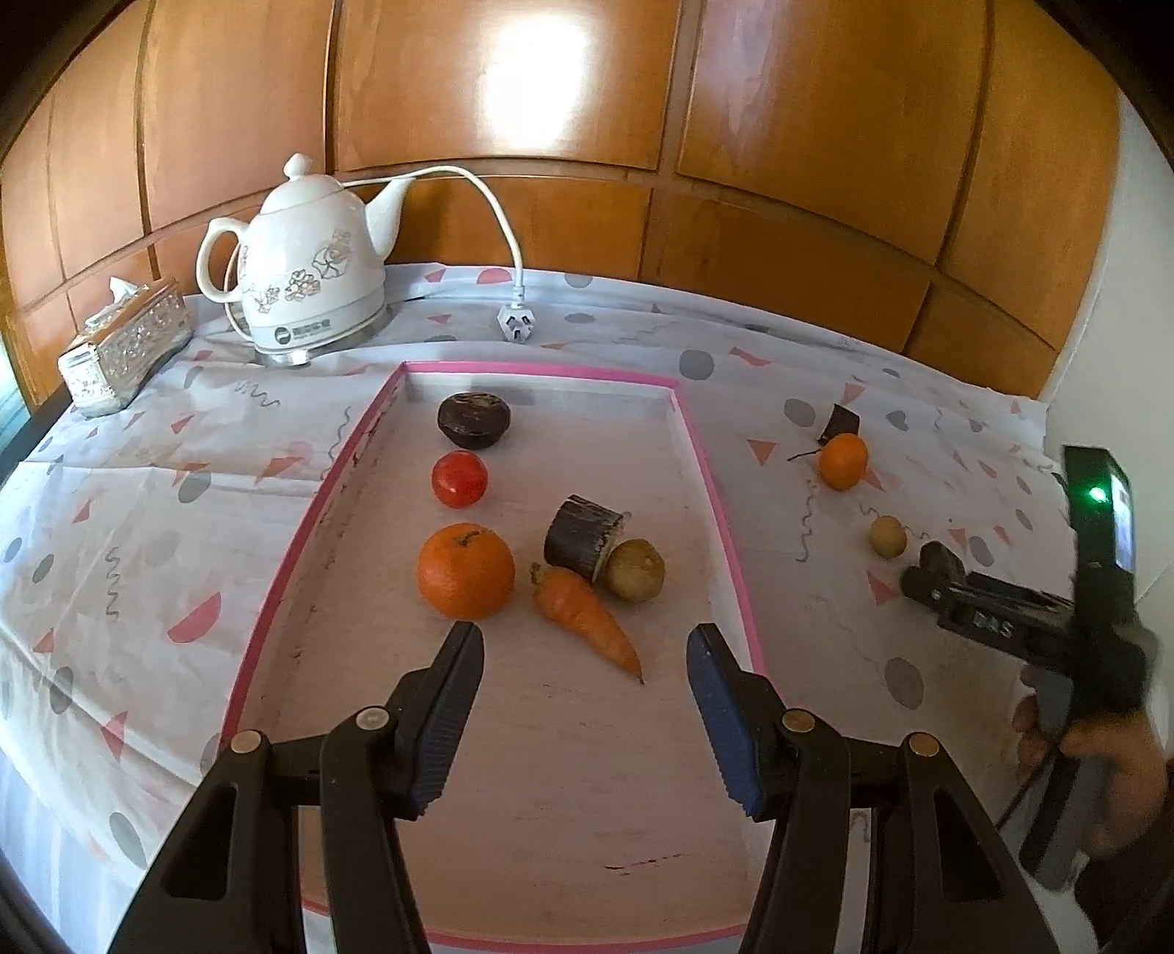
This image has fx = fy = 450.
[request] Depth-wise, the tomato or the dark round fruit at column 474, row 420: which comes first?
[reply] tomato
[request] How wide is the tomato, so I know how far to open the claw? Answer in cm. Number only.
[reply] 2.8
[request] how far away is the white kettle at column 309, row 272 from the tomato at column 459, row 479
Answer in cm. Number only.
[reply] 26.1
[request] depth check: the carrot vs the white kettle, which is farther
[reply] white kettle
[request] Give me the depth of the yellowish small fruit at column 635, row 571. Answer in cm. Number only.
[reply] 18.3
